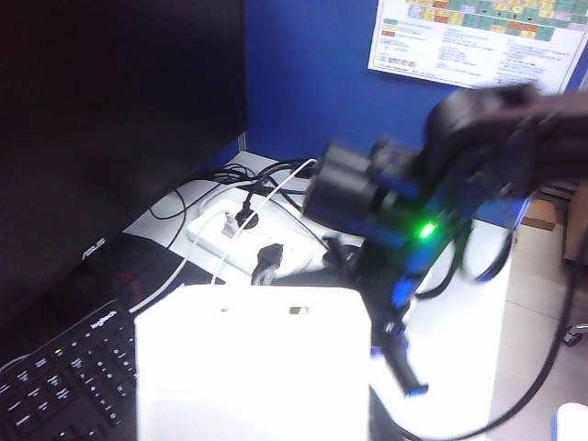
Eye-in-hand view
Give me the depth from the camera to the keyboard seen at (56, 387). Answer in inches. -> 17.3 inches from the camera.
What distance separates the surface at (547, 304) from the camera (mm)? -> Its depth is about 1713 millimeters.
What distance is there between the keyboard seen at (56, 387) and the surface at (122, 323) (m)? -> The distance is about 0.091 meters.
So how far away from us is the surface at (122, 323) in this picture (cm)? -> It's roughly 50.1 centimeters from the lens.
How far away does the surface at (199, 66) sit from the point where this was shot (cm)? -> Its depth is about 47.5 centimeters.
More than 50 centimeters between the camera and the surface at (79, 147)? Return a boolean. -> False
